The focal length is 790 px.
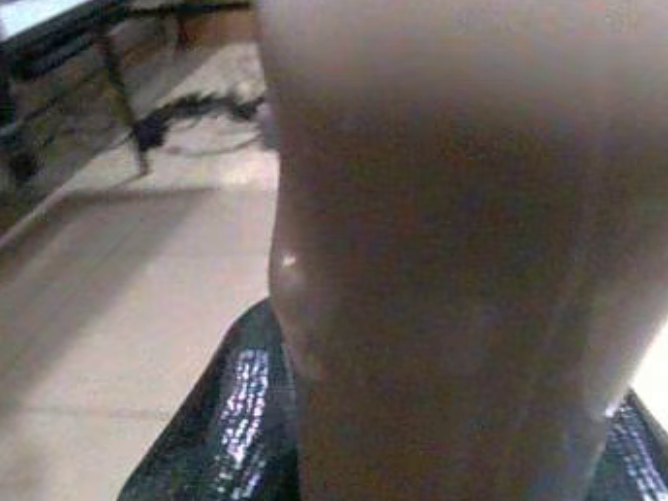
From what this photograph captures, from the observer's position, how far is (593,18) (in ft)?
0.171

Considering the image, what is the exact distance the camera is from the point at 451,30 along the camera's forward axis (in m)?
0.052

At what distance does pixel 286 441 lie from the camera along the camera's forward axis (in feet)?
0.200

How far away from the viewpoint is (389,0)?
0.175 ft
